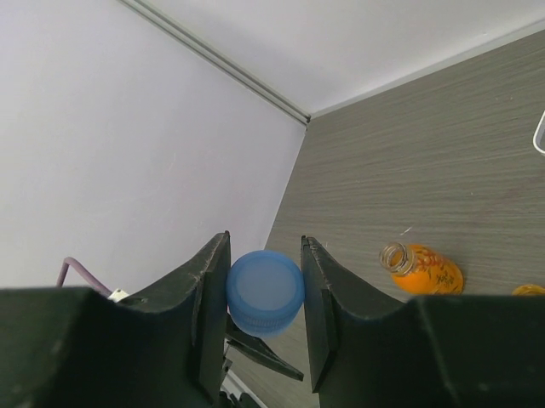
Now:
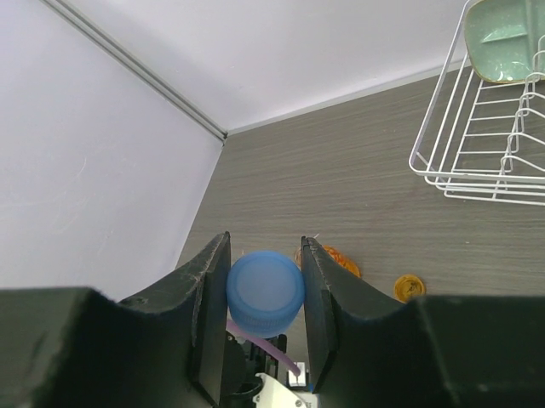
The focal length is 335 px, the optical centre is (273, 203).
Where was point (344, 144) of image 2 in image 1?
[443, 120]
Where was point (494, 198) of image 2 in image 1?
out of view
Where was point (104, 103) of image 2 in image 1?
[189, 98]
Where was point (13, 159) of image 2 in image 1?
[115, 159]
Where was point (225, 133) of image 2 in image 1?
[308, 117]
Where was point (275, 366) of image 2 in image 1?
hidden
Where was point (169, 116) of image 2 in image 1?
[250, 104]
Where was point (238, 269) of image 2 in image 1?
on the gripper
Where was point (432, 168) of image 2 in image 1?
out of view
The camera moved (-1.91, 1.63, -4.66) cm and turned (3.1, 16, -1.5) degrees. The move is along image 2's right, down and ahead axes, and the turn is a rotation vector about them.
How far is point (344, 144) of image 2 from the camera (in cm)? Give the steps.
Same point in image 1: (443, 120)
Lens distortion: small
Without the rotation = (443, 120) rotated by (-3.1, -16, 1.5) degrees = (338, 149)
Parallax in x = 338 - 344 = -6 px, too small to triangulate
Depth by eye ≈ 68.6 cm
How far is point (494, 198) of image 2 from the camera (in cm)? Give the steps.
Same point in image 1: out of view, so can't triangulate
Depth by eye ≈ 44.2 cm
